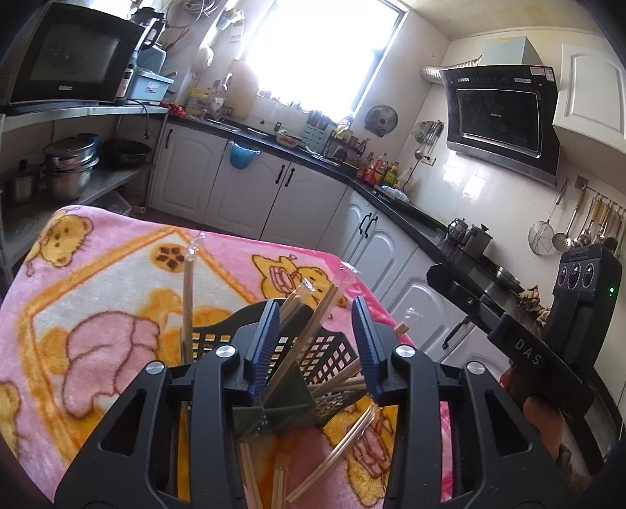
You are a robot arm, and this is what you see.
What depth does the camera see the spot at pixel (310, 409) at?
18.7 cm
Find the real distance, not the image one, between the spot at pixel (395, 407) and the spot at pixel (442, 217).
140.6 cm
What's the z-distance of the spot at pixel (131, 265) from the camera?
33.8 cm
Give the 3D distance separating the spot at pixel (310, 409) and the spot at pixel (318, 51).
233.6 cm
